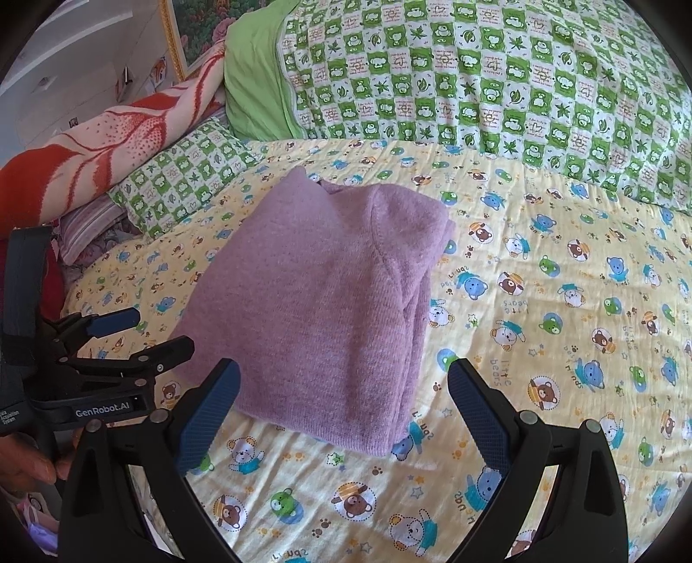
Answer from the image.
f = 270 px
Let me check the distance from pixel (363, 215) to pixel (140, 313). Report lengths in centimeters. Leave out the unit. 36.3
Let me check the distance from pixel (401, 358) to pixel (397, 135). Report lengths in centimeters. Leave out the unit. 45.8
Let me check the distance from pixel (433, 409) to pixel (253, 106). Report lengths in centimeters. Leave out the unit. 74.6
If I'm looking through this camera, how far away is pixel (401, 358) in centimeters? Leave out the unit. 16.3
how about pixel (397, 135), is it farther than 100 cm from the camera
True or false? False
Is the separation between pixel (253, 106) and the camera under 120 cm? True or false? True
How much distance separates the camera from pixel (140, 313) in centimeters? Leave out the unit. 32.8
